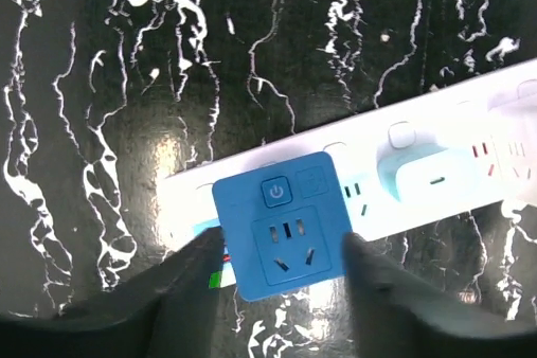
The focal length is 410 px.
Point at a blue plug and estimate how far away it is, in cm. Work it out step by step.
Location: (283, 217)
Opposite edges: (269, 166), (302, 286)
Apparent size = sqrt((302 - 269)**2 + (286 - 166)**2) = 124 px
Physical size ~ 6.1 cm
Distance from the camera = focal length * physical size / apparent size = 410 * 6.1 / 124 = 20.2 cm
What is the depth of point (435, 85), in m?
0.279
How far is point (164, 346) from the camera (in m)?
0.075
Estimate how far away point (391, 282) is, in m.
0.097
